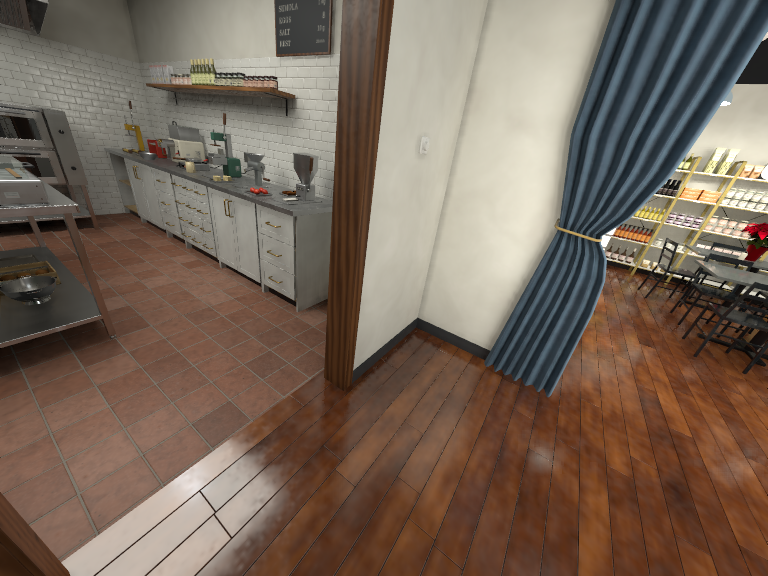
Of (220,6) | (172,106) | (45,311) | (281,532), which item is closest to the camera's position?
(281,532)

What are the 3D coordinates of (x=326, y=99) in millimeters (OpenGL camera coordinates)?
(-481, 1578, -2319)

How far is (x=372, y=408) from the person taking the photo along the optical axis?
65.80 inches

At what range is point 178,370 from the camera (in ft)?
5.680

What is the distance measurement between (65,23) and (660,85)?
576.2cm

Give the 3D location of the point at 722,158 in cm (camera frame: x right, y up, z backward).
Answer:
(510.4, 195.3, -417.6)

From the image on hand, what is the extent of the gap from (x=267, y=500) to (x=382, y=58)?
72.52 inches

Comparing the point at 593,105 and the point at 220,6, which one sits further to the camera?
the point at 220,6

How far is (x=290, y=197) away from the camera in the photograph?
248.7 cm

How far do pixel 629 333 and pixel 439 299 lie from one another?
2295 mm

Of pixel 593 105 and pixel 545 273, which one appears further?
pixel 545 273

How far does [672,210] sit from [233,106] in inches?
263.53

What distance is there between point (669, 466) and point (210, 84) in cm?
475.5

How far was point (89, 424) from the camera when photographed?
1.366 meters

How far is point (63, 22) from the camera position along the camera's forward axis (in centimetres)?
321.6

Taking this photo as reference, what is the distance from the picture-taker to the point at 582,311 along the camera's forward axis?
1688 mm

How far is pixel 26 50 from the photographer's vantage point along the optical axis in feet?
10.108

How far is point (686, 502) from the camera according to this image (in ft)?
4.650

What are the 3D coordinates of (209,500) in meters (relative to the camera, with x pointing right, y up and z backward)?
(-0.728, -0.887, -1.155)

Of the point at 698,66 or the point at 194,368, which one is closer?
the point at 698,66

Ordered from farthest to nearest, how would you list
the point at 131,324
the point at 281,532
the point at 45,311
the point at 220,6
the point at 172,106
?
the point at 172,106, the point at 220,6, the point at 131,324, the point at 45,311, the point at 281,532

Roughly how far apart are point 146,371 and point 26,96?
408.2 centimetres

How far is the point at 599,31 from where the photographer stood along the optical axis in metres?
1.349
